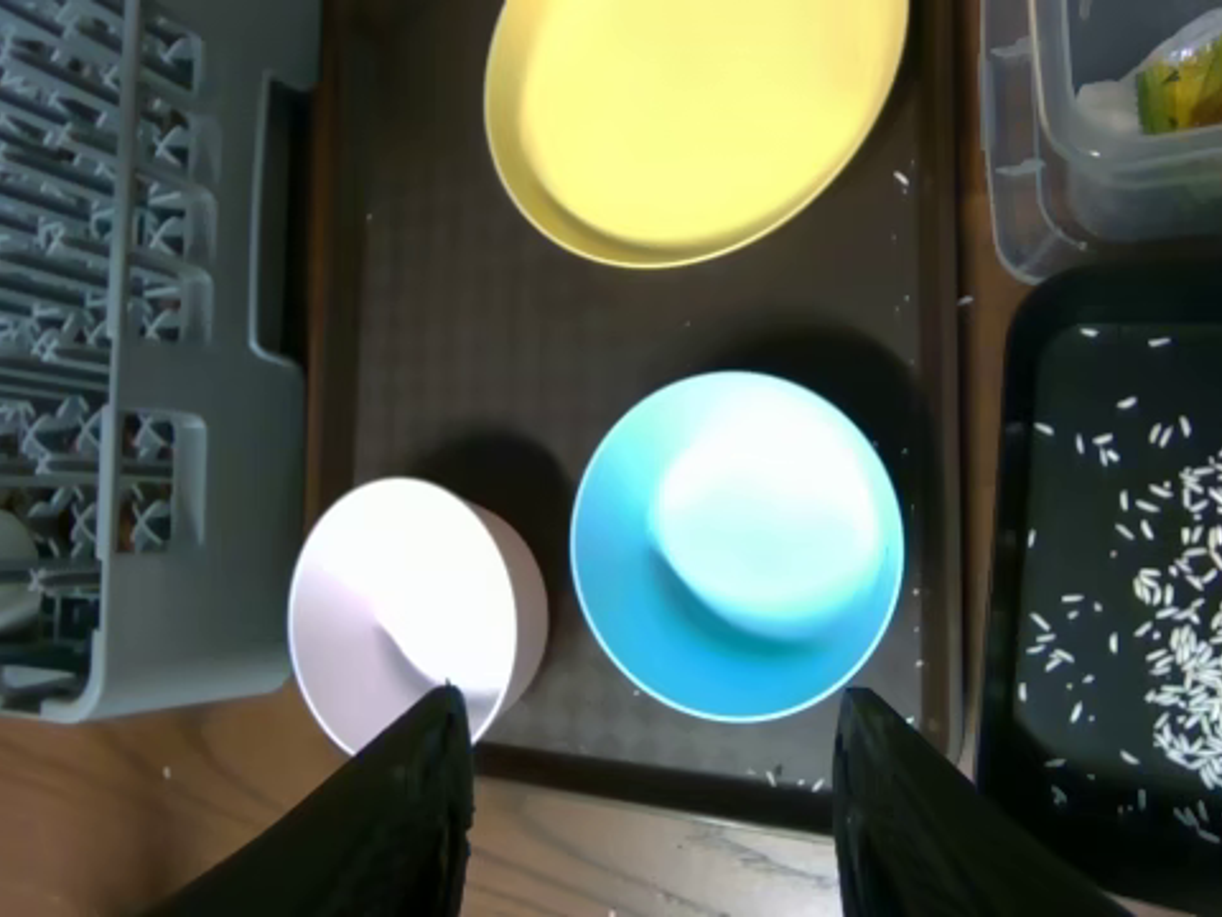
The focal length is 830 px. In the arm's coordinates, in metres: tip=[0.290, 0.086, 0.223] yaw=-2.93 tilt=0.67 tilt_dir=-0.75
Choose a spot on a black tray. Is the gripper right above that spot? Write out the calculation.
Black tray: pixel (1195, 304)
Going straight down, the gripper lands at: (892, 616)
Error right in the picture ≈ 0.096 m
Error up in the picture ≈ 0.103 m
Picture right, in the arm's axes = (cos(yaw), sin(yaw)) = (cos(-2.93), sin(-2.93)) = (-0.978, -0.210)
Picture up, in the arm's axes = (-sin(yaw), cos(yaw)) = (0.210, -0.978)
Move = error right × picture right + error up × picture up = 0.096 × (-0.978, -0.210) + 0.103 × (0.210, -0.978) = (-0.072, -0.121) m
New position = tip + move = (0.290, 0.086) + (-0.072, -0.121) = (0.218, -0.035) m
Distance to move = √((-0.072)² + (-0.121)²) = 0.141 m
Lined up (within 0.02 m)? 0.141 ≥ 0.02, so no
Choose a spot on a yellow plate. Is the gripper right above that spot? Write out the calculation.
Yellow plate: pixel (681, 110)
Going straight down, the gripper lands at: (892, 616)
Error right in the picture ≈ -0.086 m
Error up in the picture ≈ 0.208 m
Picture right, in the arm's axes = (cos(yaw), sin(yaw)) = (cos(-2.93), sin(-2.93)) = (-0.978, -0.210)
Picture up, in the arm's axes = (-sin(yaw), cos(yaw)) = (0.210, -0.978)
Move = error right × picture right + error up × picture up = -0.086 × (-0.978, -0.210) + 0.208 × (0.210, -0.978) = (0.128, -0.185) m
New position = tip + move = (0.290, 0.086) + (0.128, -0.185) = (0.418, -0.099) m
Distance to move = √(0.128² + (-0.185)²) = 0.225 m
Lined up (within 0.02 m)? 0.225 ≥ 0.02, so no
